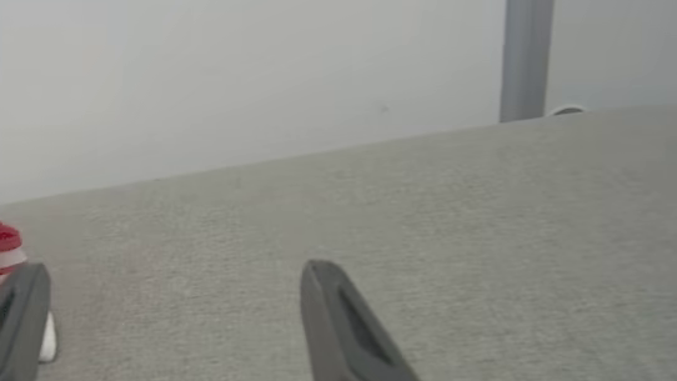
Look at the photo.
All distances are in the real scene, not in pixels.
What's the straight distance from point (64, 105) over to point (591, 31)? 49.7 cm
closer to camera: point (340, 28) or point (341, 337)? Point (341, 337)
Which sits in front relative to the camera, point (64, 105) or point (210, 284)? Point (210, 284)
